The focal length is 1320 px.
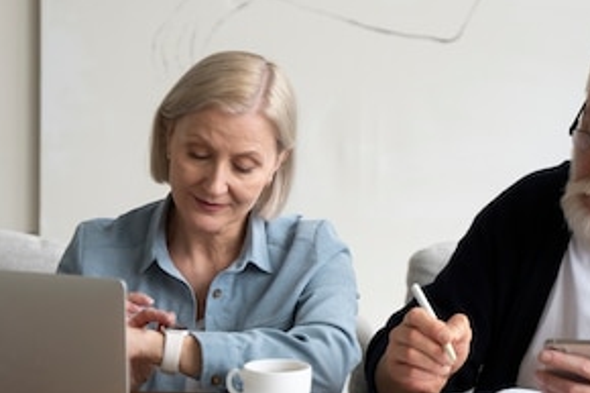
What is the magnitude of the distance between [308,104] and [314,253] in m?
1.39

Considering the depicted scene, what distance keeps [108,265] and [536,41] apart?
1.70 m

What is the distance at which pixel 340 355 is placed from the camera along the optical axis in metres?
2.06

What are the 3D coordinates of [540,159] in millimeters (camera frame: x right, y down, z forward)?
(651, -97, 3513)

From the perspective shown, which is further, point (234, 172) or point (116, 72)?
point (116, 72)

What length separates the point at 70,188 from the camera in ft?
11.7

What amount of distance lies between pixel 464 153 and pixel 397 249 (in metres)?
0.31

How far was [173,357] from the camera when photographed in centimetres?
194

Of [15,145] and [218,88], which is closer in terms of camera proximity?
[218,88]

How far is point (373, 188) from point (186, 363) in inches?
65.5

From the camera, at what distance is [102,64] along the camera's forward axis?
3544 mm

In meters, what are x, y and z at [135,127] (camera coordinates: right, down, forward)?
(-0.43, -0.19, 3.55)

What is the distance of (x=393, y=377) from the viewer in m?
1.93

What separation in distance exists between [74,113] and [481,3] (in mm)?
1124

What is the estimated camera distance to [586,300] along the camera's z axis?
213cm

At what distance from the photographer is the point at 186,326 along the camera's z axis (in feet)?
7.07

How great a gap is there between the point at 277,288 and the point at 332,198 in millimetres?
1424

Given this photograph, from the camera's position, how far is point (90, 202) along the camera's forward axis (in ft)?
11.7

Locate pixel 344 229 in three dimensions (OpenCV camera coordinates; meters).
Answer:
(0.13, 0.09, 3.56)

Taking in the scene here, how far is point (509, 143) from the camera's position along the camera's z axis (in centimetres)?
351

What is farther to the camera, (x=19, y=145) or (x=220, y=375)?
(x=19, y=145)
